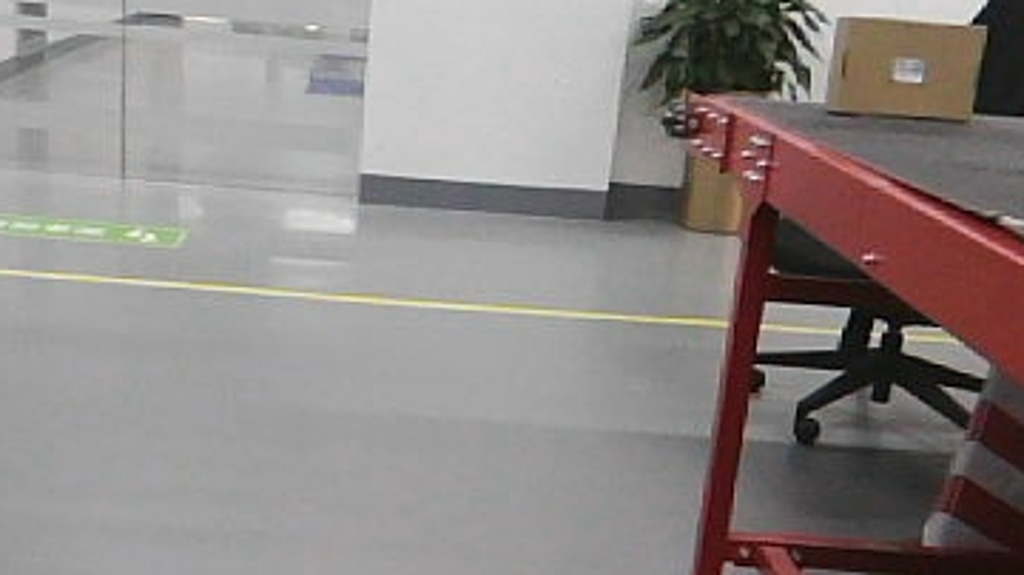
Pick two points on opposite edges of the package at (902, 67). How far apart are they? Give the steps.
True size ≈ 23.7 cm
Opposite edges: (833, 63), (977, 73)
Apparent size = √((977 − 833)² + (73 − 63)²) = 144 px
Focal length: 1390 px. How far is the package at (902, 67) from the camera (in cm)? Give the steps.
Depth = focal length × true size ÷ apparent size = 1390 × 23.7 ÷ 144 = 228.8 cm
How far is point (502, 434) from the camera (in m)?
2.956
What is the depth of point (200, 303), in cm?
377.9
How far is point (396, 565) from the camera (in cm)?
231.5
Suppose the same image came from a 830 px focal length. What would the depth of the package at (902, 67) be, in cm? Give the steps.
Depth = focal length × true size ÷ apparent size = 830 × 23.7 ÷ 144 = 136.6 cm
